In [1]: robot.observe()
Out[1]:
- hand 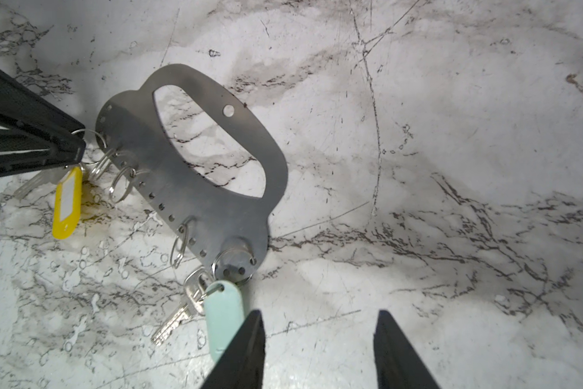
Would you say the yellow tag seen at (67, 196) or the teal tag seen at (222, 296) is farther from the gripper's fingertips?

yellow tag

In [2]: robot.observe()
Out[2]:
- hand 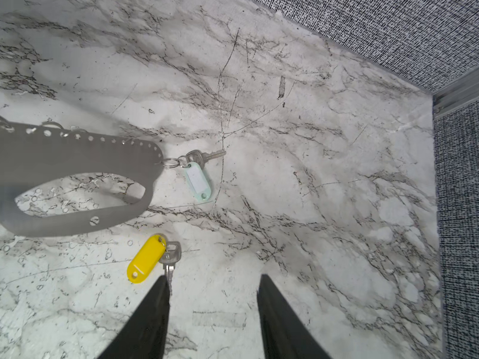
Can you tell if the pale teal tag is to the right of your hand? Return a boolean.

False

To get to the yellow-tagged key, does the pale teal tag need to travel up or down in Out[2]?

down

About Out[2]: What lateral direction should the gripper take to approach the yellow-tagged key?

left

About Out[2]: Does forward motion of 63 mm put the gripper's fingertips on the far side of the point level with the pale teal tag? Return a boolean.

False

